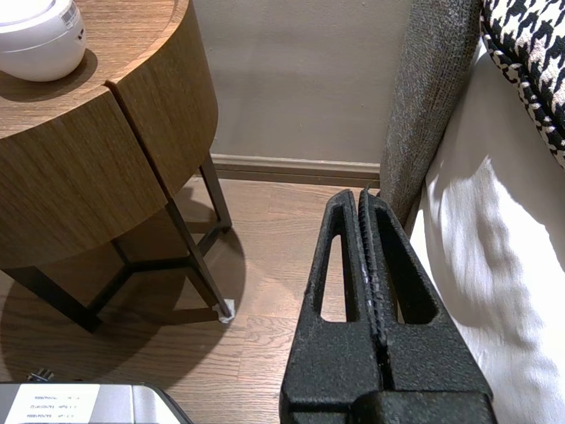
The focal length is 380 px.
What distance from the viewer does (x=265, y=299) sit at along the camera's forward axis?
80.4 cm

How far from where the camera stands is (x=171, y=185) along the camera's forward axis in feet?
1.41

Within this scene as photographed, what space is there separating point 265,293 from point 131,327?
27.8 cm

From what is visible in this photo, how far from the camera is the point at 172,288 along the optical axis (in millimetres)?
842

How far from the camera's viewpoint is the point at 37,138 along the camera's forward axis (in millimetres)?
307

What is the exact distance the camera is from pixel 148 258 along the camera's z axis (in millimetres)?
898

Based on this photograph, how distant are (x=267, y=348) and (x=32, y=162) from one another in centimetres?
54.4

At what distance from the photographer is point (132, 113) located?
34.9cm

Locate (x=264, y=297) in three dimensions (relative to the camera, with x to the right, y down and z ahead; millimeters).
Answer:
(-37, 181, 806)

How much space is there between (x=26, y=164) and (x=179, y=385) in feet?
1.77

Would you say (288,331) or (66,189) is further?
(288,331)

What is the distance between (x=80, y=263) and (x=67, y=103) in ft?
2.30

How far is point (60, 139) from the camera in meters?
0.32

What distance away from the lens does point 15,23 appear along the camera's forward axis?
303mm

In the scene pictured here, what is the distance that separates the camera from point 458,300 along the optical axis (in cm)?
37.8

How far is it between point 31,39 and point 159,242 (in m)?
0.66

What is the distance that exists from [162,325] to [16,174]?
54.6 cm

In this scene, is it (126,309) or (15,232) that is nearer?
(15,232)

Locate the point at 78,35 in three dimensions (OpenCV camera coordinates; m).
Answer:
(-0.171, -0.148, 0.334)

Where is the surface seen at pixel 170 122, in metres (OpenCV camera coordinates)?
(-0.112, -0.090, 0.394)

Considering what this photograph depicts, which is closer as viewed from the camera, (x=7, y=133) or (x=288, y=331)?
(x=7, y=133)
